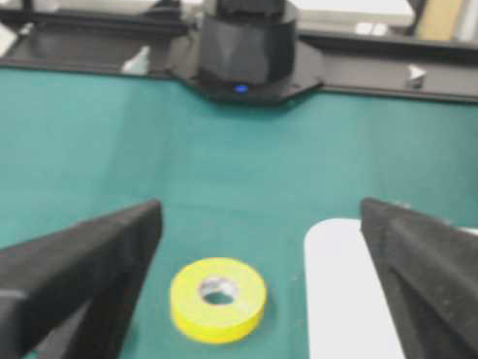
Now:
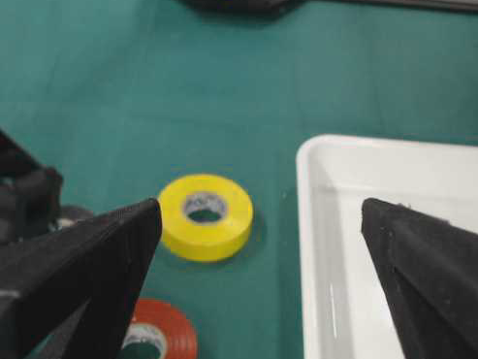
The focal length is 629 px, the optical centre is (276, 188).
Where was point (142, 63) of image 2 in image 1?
[160, 154]
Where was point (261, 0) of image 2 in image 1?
[272, 95]
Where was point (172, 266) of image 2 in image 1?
[186, 348]
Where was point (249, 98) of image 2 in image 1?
[261, 186]
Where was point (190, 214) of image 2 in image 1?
[205, 297]
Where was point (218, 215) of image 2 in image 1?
[231, 298]
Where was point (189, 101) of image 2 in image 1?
[204, 189]
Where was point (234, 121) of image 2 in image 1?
[246, 208]
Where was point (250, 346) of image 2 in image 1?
out of view
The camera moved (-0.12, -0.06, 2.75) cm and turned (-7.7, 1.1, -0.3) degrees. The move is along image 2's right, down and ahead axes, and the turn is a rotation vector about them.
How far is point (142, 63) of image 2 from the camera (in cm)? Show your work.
Same point in image 1: (160, 154)
Lens distortion: small
Without the rotation = (160, 154) rotated by (7.7, -1.1, 0.3) degrees = (146, 67)
Parallax in x = 146 − 142 = 4 px, too small to triangulate
Depth ≈ 61.8 cm
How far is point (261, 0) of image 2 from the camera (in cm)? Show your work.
Same point in image 1: (272, 95)
Lens distortion: small
Without the rotation = (272, 95) rotated by (7.7, -1.1, 0.3) degrees = (260, 6)
Parallax in y = 6 − 0 = 6 px, too small to triangulate
Depth ≈ 69.7 cm
